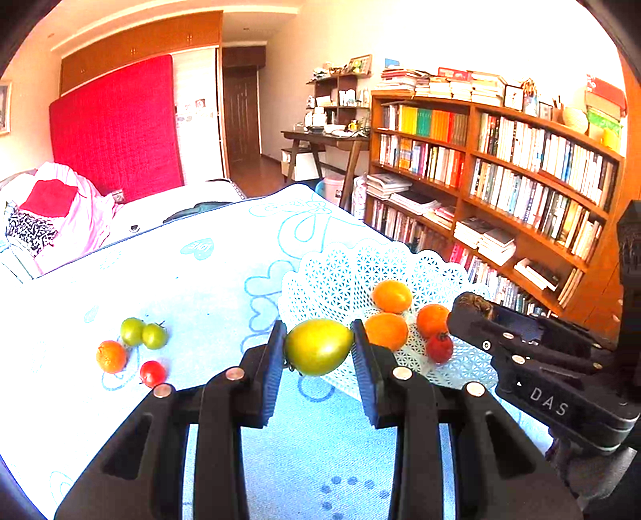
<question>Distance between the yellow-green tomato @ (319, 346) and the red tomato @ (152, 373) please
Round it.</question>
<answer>0.19 metres or so.</answer>
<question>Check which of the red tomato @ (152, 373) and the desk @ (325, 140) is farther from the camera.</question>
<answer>That would be the desk.</answer>
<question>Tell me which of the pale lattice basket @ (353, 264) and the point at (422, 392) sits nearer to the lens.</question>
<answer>The point at (422, 392) is nearer the lens.</answer>
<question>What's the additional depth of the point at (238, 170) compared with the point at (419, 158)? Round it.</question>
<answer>2.54 metres, approximately.</answer>
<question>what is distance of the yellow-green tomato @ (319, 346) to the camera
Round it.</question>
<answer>I'd estimate 0.10 metres.</answer>
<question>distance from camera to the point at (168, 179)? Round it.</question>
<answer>Roughly 2.45 metres from the viewpoint.</answer>
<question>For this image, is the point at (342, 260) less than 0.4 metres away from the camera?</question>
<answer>Yes</answer>
